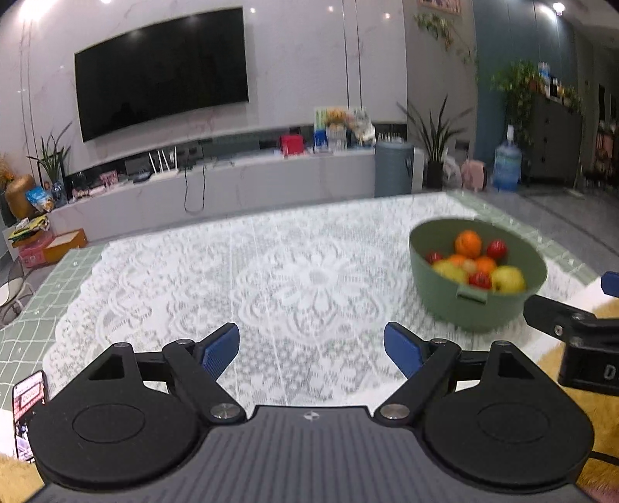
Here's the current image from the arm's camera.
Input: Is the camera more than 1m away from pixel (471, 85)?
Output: yep
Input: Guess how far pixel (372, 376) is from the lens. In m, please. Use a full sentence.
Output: The range from the camera to pixel (372, 376) is 0.27m.
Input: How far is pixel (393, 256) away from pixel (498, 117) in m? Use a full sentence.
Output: The segment joining pixel (393, 256) and pixel (498, 117) has a length of 2.63m.
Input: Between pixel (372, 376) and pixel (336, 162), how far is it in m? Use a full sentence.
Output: A straight line from pixel (336, 162) to pixel (372, 376) would be 1.69m long.
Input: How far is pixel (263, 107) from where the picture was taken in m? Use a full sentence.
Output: In camera coordinates, pixel (263, 107) has a depth of 1.74m.
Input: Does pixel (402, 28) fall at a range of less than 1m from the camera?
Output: nope
